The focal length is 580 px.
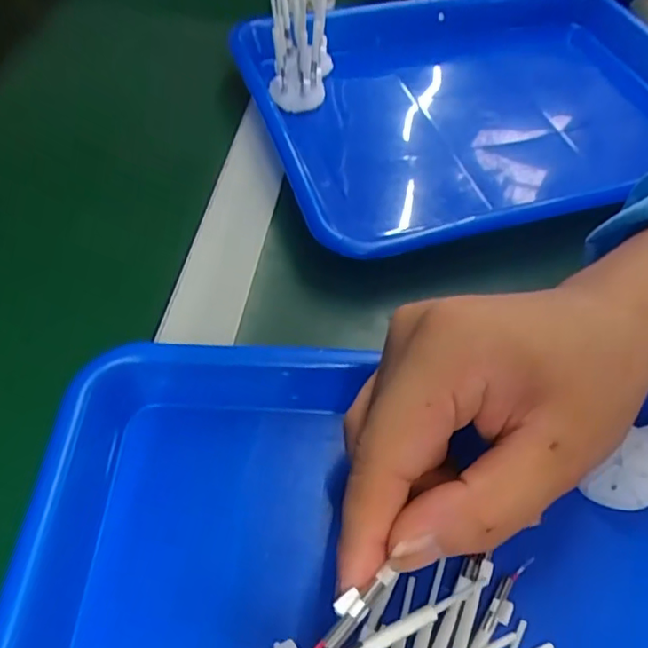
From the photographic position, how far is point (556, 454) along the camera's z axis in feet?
0.56

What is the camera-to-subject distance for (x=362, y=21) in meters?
0.45

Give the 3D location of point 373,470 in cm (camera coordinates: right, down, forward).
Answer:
(1.5, 4.3, 16.8)

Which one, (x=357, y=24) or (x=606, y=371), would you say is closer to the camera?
(x=606, y=371)

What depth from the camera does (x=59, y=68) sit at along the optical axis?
62.3 cm

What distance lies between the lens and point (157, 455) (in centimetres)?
25.8

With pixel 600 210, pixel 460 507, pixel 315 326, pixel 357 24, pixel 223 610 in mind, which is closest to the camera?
pixel 460 507

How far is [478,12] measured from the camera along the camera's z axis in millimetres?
475

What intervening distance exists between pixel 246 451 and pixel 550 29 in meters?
0.44

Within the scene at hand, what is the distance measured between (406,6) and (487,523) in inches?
16.69

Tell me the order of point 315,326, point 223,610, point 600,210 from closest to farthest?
1. point 223,610
2. point 315,326
3. point 600,210

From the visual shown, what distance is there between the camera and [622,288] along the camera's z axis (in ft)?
0.70

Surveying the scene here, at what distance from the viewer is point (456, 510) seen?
16.3 centimetres

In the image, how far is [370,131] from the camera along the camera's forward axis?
0.40 meters

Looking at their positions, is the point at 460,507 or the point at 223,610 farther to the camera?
the point at 223,610

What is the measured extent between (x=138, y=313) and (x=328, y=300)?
560mm

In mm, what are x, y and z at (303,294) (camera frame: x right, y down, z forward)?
(-11, -16, 326)

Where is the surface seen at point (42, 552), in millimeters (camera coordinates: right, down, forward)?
(-109, 89, 228)

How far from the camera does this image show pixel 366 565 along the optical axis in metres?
0.17

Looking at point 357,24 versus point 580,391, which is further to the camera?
point 357,24

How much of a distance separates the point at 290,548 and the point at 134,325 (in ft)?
2.13

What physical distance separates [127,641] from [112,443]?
0.258 feet

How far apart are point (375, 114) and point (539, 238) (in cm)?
15.2
